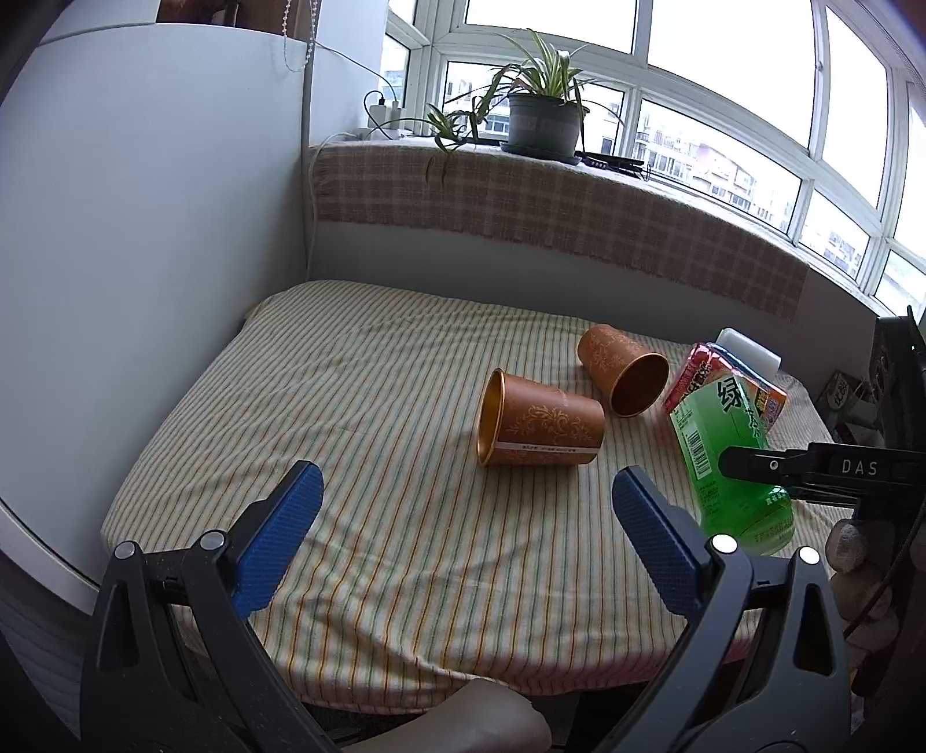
Side to side, the width of the brown patterned cup near [528, 421] is about 0.06 meters.
